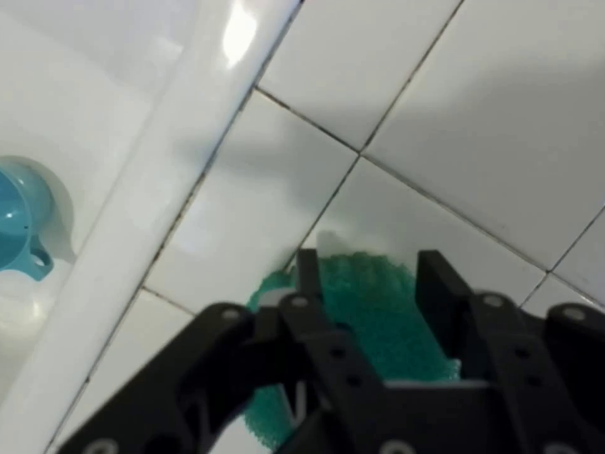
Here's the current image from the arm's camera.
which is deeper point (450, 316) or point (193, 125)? Point (193, 125).
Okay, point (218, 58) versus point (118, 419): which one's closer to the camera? Point (118, 419).
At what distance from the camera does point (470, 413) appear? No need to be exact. 89 mm.
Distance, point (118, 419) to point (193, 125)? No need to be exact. 151 mm.
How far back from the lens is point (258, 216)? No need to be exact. 221 mm.
